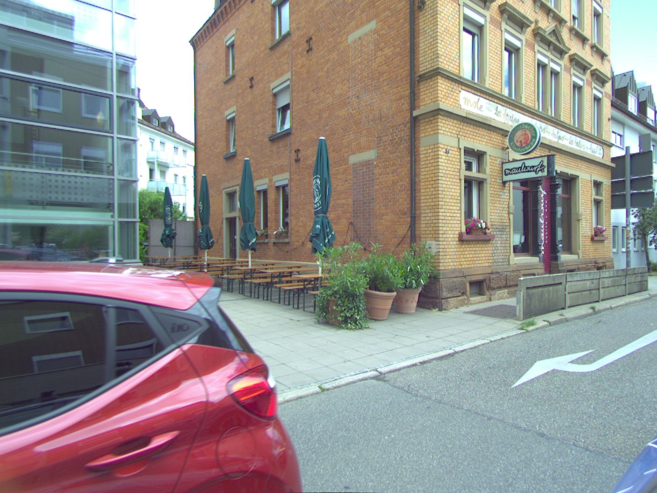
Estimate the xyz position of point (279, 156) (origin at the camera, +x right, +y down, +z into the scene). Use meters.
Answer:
(-1.72, -3.07, 14.40)

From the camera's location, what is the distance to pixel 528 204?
12.3m

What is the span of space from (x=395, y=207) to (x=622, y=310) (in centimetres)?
576

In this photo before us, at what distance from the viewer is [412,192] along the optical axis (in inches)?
375

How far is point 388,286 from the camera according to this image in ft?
26.5

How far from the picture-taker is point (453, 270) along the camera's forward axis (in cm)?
922

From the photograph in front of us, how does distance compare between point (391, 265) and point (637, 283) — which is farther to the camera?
point (637, 283)

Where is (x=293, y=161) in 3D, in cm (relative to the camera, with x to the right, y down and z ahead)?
(-118, -274, 1369)

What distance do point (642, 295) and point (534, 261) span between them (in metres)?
3.14

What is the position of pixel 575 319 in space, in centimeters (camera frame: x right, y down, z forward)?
(507, 144, 829)

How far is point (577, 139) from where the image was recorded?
540 inches

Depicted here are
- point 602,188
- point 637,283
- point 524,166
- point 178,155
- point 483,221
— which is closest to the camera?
point 483,221

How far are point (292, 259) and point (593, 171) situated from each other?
1131 centimetres

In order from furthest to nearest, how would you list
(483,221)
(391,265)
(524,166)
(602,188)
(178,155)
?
1. (178,155)
2. (602,188)
3. (524,166)
4. (483,221)
5. (391,265)

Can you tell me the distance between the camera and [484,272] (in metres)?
10.1

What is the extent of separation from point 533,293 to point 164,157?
42.8m

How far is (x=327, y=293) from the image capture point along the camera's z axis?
751cm

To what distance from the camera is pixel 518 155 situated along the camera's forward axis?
36.5 feet

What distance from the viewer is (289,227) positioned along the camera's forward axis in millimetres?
13958

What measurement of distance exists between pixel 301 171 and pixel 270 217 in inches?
92.8

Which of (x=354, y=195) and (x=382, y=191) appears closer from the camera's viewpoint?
(x=382, y=191)

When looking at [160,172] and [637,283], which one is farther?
[160,172]

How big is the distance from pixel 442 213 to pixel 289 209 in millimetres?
6172
